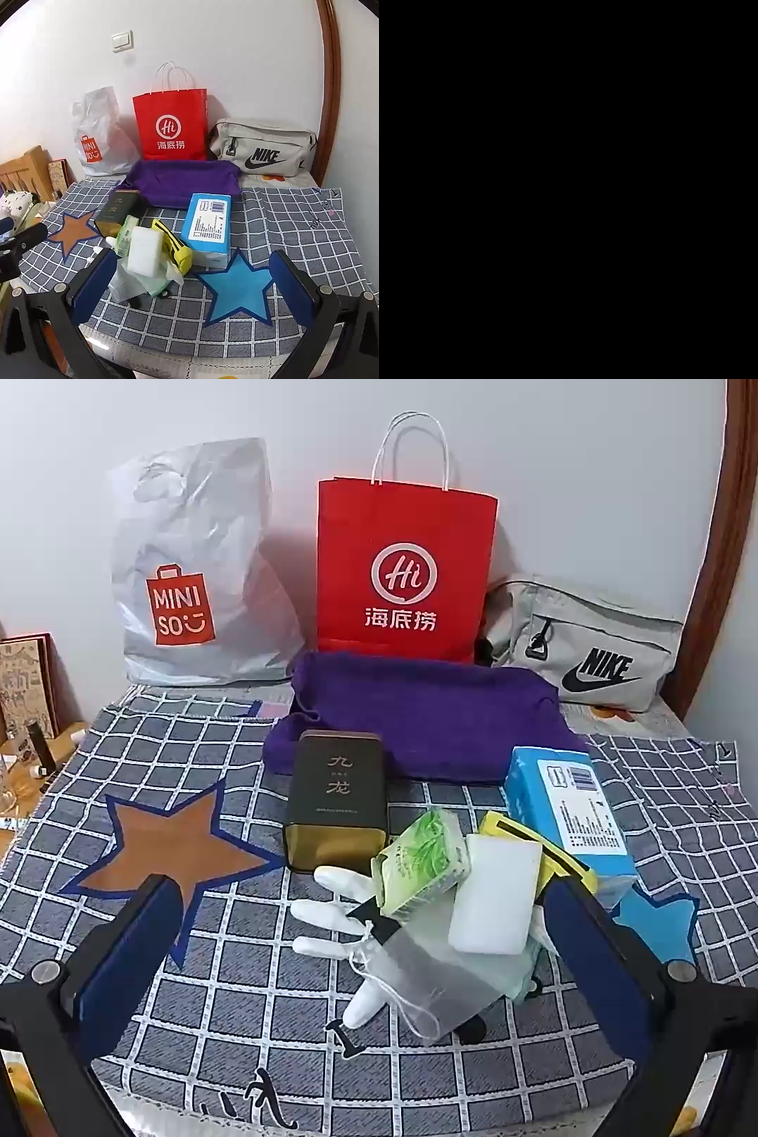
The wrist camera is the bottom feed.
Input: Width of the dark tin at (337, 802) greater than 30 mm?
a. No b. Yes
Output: b
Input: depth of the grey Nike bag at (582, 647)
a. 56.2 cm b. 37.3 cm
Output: a
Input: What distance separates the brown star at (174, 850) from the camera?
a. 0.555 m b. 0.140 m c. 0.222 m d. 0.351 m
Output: d
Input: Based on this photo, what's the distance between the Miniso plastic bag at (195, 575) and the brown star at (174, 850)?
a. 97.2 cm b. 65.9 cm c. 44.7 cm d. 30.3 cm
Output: d
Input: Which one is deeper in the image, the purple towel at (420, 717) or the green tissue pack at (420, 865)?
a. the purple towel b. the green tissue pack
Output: a
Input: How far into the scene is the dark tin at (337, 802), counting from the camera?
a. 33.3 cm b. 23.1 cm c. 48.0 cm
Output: a
